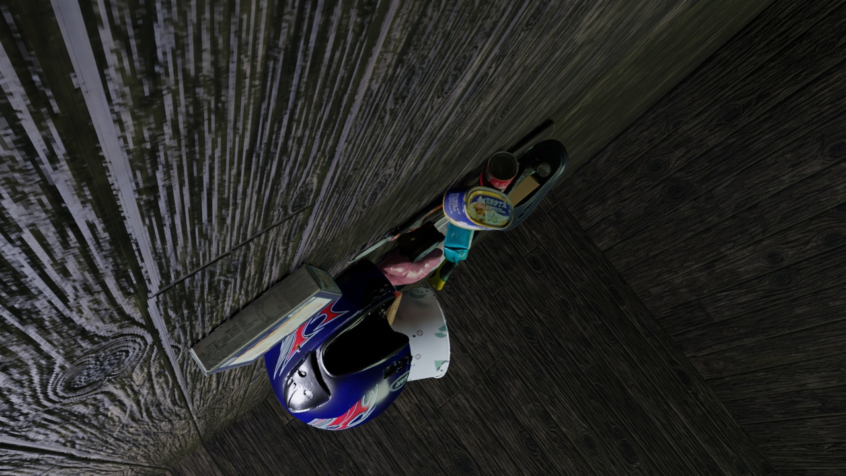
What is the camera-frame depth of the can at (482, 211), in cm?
105.8
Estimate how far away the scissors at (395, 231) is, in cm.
102.7
